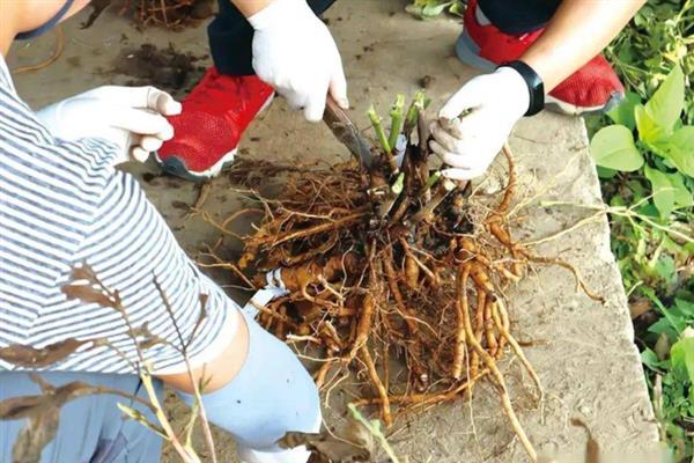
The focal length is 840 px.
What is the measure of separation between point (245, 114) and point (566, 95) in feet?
2.01

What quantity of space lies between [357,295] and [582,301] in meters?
0.39

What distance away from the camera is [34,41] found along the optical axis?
5.83 ft

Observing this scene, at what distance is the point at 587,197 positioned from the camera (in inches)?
60.5

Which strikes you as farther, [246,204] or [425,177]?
[246,204]

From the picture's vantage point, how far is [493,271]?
1.39 meters

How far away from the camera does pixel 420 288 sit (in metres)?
1.35

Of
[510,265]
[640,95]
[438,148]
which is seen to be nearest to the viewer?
[438,148]

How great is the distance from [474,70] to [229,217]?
23.5 inches

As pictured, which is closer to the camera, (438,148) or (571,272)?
(438,148)

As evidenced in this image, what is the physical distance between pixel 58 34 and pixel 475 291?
41.2 inches

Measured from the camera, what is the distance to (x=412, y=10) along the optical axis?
182 cm

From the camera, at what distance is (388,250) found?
1318 mm

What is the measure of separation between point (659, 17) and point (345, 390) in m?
1.17

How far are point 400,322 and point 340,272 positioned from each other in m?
0.13

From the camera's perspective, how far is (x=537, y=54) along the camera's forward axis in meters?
1.25

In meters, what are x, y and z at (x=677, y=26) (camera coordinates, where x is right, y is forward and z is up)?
(0.74, 1.90, 0.46)

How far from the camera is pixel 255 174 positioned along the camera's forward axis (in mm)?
1551

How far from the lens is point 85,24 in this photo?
1.81m

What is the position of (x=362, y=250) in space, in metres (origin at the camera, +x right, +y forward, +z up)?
(0.03, 1.36, -0.03)

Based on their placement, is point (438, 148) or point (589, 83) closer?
point (438, 148)

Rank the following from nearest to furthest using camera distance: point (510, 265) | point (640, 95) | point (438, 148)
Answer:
point (438, 148)
point (510, 265)
point (640, 95)

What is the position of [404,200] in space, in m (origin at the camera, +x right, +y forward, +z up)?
(0.09, 1.27, 0.05)
